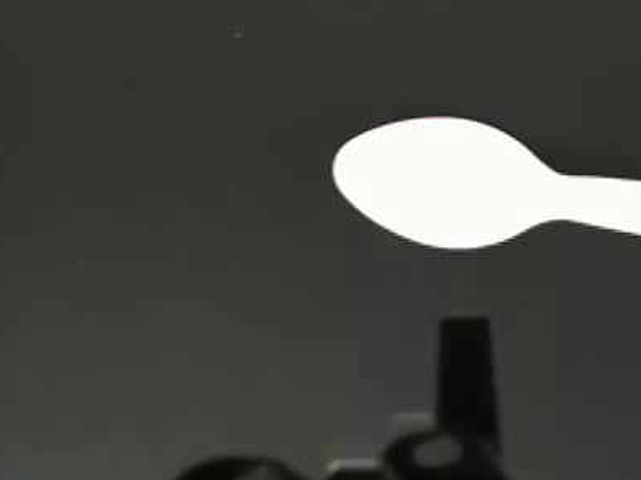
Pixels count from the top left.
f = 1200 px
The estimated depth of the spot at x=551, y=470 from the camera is 325 mm.
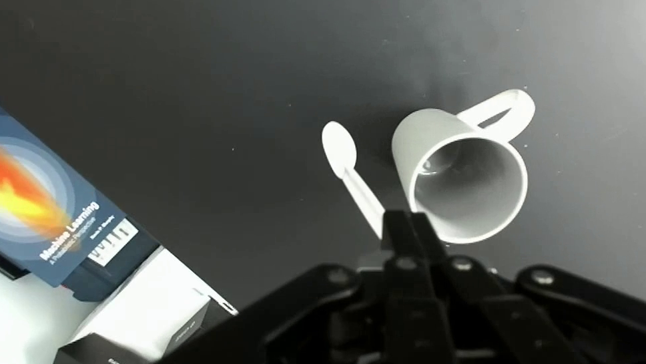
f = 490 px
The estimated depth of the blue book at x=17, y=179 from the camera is 713 mm.
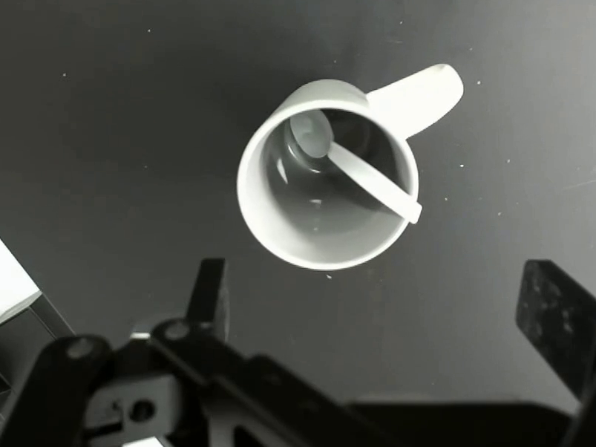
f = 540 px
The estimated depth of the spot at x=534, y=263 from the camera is 154 mm.
